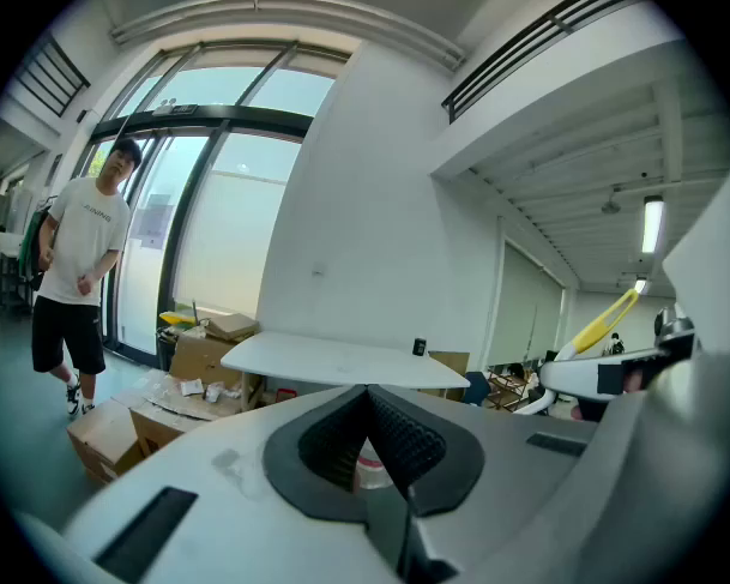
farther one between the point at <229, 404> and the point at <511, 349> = The point at <511, 349>.
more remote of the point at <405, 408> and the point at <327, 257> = The point at <327, 257>.
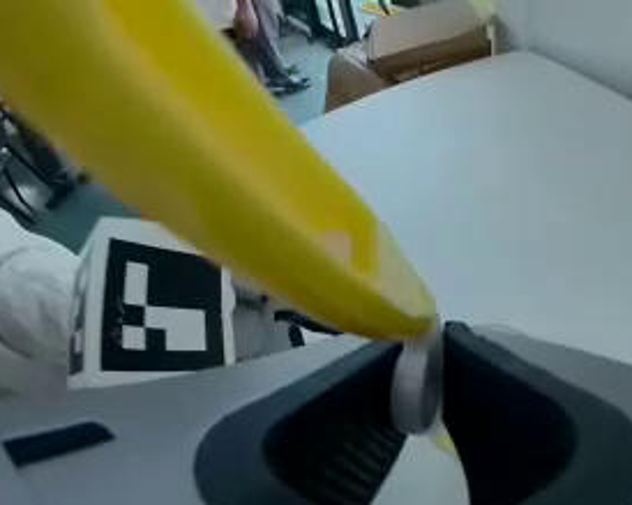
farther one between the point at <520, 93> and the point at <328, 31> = The point at <328, 31>.
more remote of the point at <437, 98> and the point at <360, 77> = The point at <360, 77>.
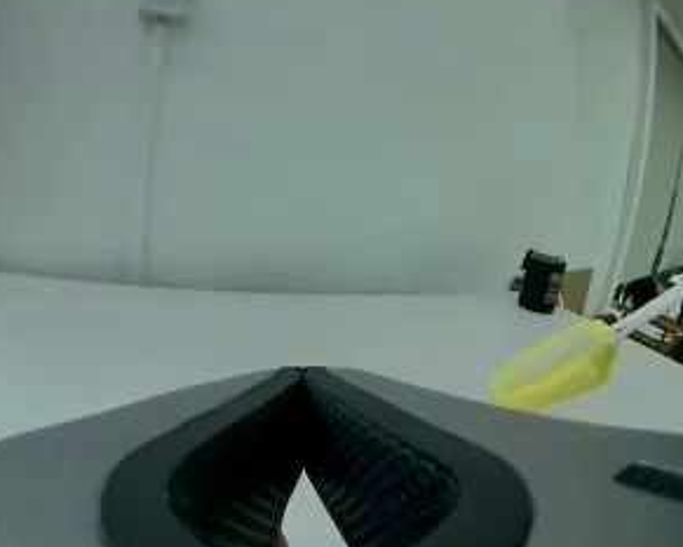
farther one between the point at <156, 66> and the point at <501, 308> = The point at <501, 308>.
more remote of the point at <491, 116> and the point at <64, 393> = The point at <491, 116>.
